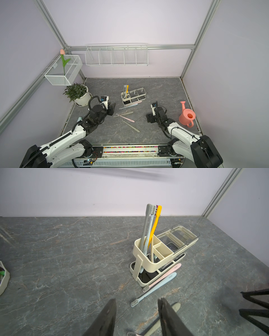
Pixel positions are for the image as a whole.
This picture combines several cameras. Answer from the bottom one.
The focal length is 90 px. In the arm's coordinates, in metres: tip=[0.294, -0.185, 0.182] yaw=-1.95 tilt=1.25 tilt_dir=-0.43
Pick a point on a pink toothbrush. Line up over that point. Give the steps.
Pink toothbrush: at (167, 273)
Spot straight below the gripper: (122, 329)
Gap right in the picture ≈ 0.137 m
Gap up in the picture ≈ 0.145 m
Picture right, in the arm's axes = (cos(yaw), sin(yaw)) = (cos(-1.95), sin(-1.95)) = (-0.370, -0.929)
Picture up, in the arm's axes = (-sin(yaw), cos(yaw)) = (0.929, -0.370)
Move = gap right · picture right + gap up · picture up = 0.137 · (-0.370, -0.929) + 0.145 · (0.929, -0.370) = (0.084, -0.181) m
New position = tip + move = (0.294, -0.185) + (0.084, -0.181) = (0.378, -0.366) m
Distance to move = √(0.084² + (-0.181)²) = 0.200 m
Lined up already (within 0.02 m)? 0.200 ≥ 0.02, so no
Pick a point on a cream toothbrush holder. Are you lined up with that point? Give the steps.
Cream toothbrush holder: at (159, 255)
Spot straight below the gripper: (122, 329)
Gap right in the picture ≈ 0.068 m
Gap up in the picture ≈ 0.119 m
Picture right, in the arm's axes = (cos(yaw), sin(yaw)) = (cos(-1.95), sin(-1.95)) = (-0.370, -0.929)
Picture up, in the arm's axes = (-sin(yaw), cos(yaw)) = (0.929, -0.370)
Move = gap right · picture right + gap up · picture up = 0.068 · (-0.370, -0.929) + 0.119 · (0.929, -0.370) = (0.085, -0.107) m
New position = tip + move = (0.294, -0.185) + (0.085, -0.107) = (0.379, -0.292) m
Distance to move = √(0.085² + (-0.107)²) = 0.137 m
Lined up (within 0.02 m)? 0.137 ≥ 0.02, so no
